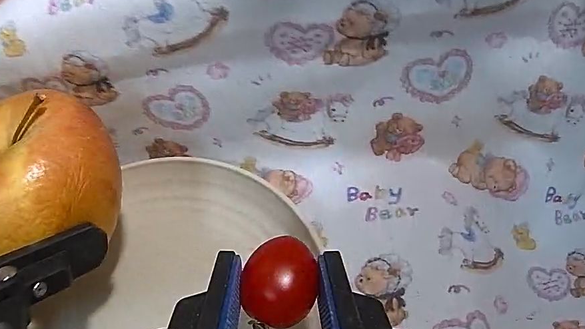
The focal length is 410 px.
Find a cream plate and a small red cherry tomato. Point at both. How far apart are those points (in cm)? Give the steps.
Cream plate: at (187, 208), depth ~ 22.0 cm
Small red cherry tomato: at (280, 278), depth ~ 10.8 cm
Offset across the image ~ 5.1 cm
Depth offset = 22.0 - 10.8 = 11.2 cm
Straight-line distance = sqrt(offset across the image**2 + depth offset**2) = sqrt(5.1**2 + 11.2**2) = 12.3 cm
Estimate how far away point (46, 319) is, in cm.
18.8
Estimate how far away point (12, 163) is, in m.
0.126
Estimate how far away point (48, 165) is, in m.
0.131
